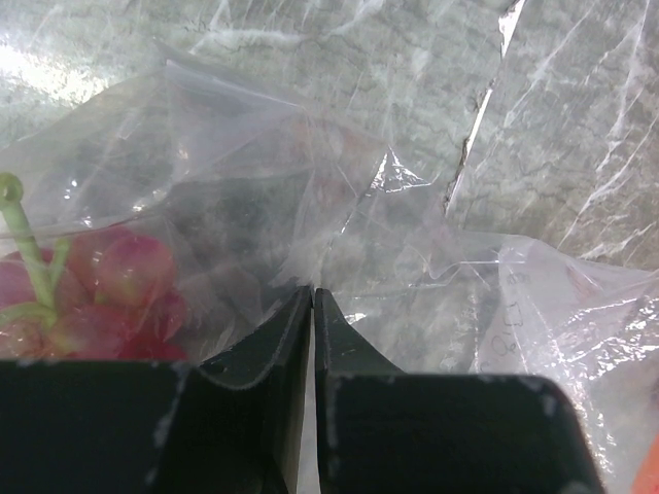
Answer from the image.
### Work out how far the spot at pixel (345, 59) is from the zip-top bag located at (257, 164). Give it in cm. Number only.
4.8

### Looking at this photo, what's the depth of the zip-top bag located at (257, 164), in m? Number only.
0.136

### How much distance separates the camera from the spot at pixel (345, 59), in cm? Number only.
13.9

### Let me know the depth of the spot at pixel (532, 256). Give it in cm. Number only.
20.6

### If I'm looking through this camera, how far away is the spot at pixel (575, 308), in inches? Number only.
9.2

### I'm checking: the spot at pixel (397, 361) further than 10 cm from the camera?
Yes

